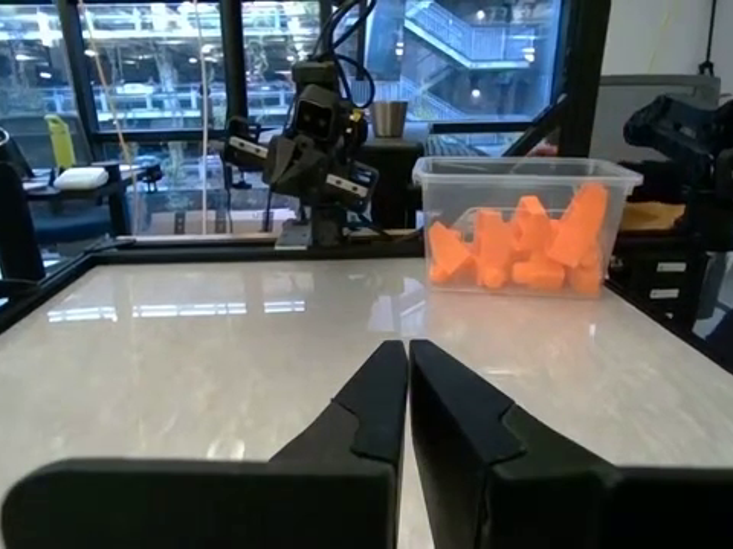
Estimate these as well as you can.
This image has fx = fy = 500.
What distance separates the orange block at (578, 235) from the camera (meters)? 0.570 meters.
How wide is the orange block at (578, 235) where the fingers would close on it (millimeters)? 45 millimeters.
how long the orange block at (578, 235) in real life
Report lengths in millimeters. 98 millimeters.
